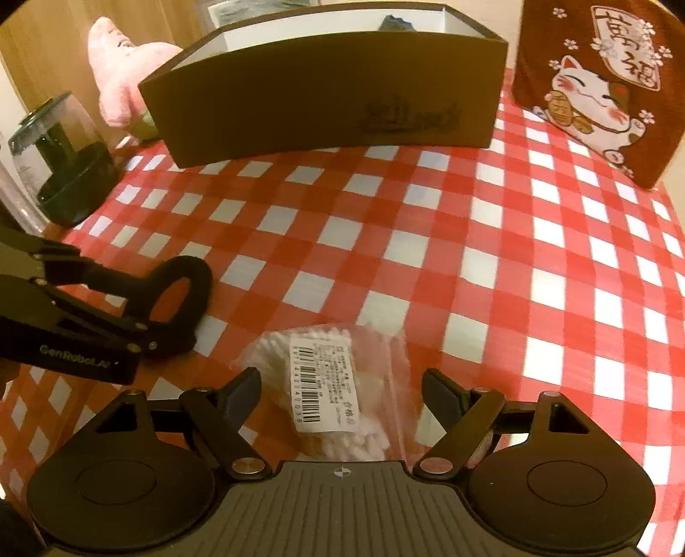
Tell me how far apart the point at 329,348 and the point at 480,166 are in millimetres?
232

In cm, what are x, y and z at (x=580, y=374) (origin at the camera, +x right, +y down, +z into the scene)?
(15.2, 4.9, 15.8)

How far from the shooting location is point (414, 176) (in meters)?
0.26

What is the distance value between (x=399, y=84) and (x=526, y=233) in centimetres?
16.3

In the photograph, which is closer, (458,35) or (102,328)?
(102,328)

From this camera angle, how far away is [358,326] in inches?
7.62

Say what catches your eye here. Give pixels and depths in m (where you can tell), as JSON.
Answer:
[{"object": "dark open box", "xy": [326, 107], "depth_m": 0.254}, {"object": "red lucky-cat bag", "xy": [600, 90]}, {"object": "pink plush toy", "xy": [118, 82], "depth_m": 0.266}]

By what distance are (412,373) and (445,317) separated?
1.66 inches

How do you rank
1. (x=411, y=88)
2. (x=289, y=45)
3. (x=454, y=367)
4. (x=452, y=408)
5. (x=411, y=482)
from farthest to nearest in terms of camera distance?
(x=411, y=88) → (x=289, y=45) → (x=454, y=367) → (x=452, y=408) → (x=411, y=482)

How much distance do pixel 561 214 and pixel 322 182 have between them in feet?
0.70

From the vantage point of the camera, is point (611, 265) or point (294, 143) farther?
point (294, 143)

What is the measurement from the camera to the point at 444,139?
27.4 cm

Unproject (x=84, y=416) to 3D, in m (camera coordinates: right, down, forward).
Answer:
(-0.196, 0.091, 0.173)

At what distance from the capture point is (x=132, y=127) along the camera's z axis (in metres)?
0.33

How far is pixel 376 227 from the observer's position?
0.770 ft

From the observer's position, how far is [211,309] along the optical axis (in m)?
0.21

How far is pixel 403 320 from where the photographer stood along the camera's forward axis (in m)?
0.19

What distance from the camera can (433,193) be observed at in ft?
0.81
